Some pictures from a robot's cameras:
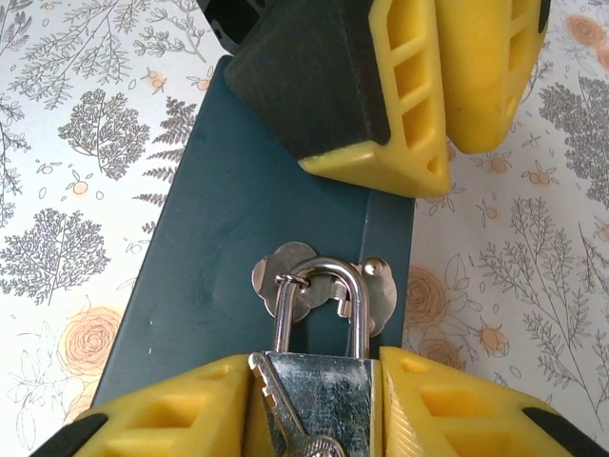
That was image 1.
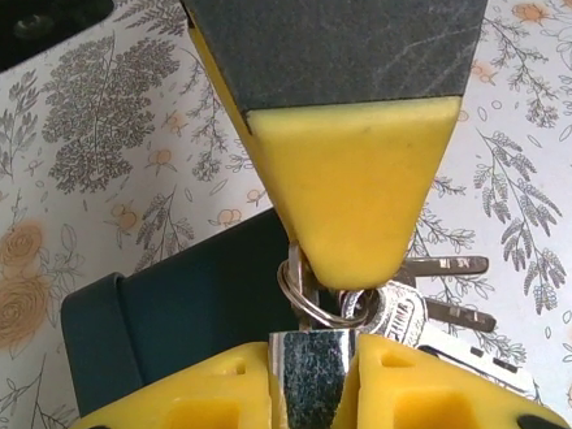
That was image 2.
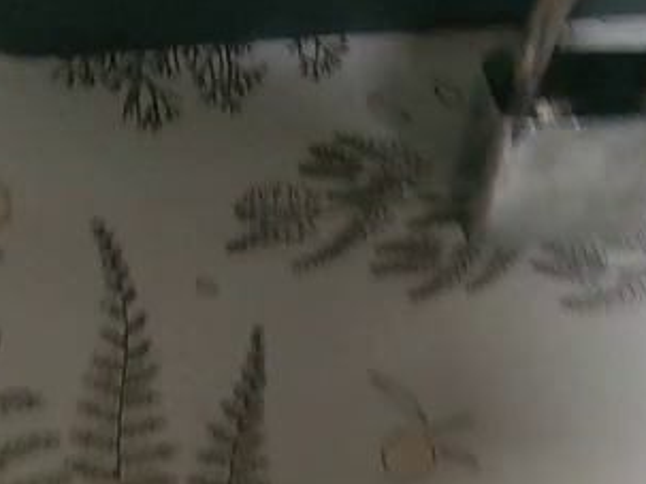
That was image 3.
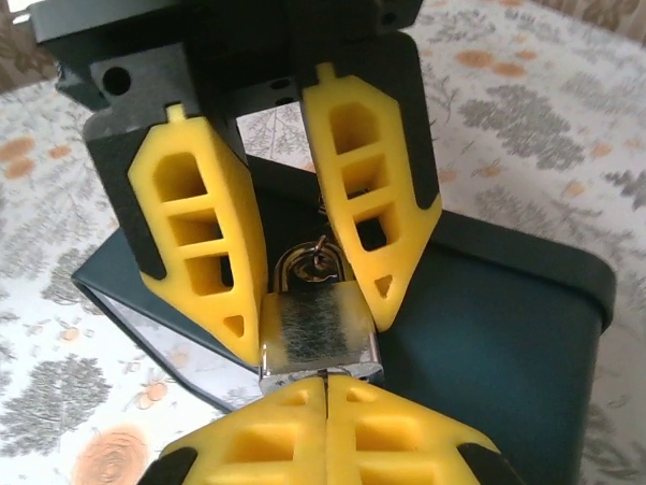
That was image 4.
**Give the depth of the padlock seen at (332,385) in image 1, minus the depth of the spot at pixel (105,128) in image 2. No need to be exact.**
-0.27 m

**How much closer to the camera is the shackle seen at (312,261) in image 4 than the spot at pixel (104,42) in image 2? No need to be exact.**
0.27 m

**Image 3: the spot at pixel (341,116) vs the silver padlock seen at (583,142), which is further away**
the spot at pixel (341,116)

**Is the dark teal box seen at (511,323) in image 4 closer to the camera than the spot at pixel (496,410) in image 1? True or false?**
false

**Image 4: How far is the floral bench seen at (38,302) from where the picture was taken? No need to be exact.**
0.29 m

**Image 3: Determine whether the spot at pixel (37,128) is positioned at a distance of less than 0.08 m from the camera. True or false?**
false

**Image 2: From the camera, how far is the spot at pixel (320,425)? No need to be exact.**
0.08 m

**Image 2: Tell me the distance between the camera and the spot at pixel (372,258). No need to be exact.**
0.09 m

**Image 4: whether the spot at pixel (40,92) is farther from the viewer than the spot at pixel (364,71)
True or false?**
true

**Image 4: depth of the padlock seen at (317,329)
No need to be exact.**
0.10 m

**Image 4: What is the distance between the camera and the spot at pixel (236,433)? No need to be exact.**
0.07 m

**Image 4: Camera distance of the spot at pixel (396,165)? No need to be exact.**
0.09 m

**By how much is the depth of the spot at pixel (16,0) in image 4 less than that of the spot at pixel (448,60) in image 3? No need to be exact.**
0.05 m

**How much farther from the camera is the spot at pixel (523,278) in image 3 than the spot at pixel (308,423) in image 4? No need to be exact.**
0.06 m

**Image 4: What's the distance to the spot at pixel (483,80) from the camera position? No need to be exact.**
0.43 m

